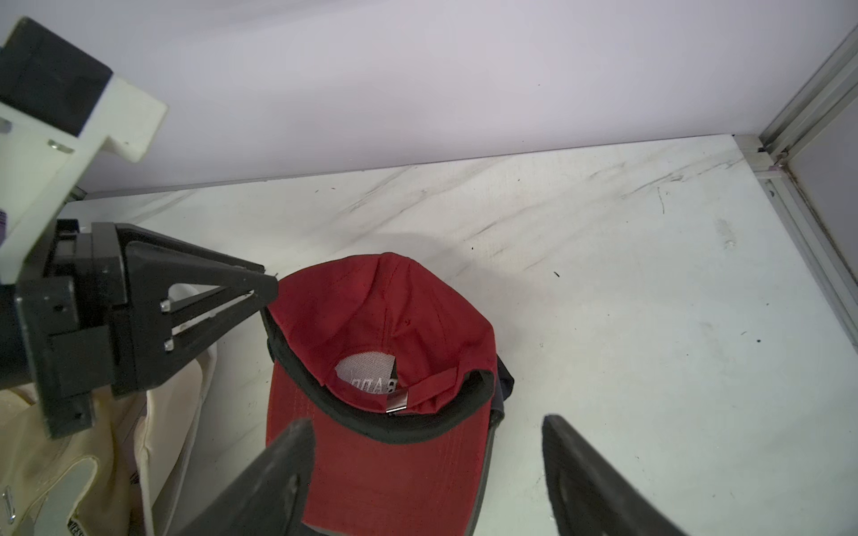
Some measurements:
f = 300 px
How far sideways must you move the gripper to be aligned with the soft red baseball cap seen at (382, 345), in cm? Roughly is fine. Count right as positive.
-4
Determine if the end effector, advanced 9 centimeters along its pointing direction, would still be short of the soft red baseball cap.
yep
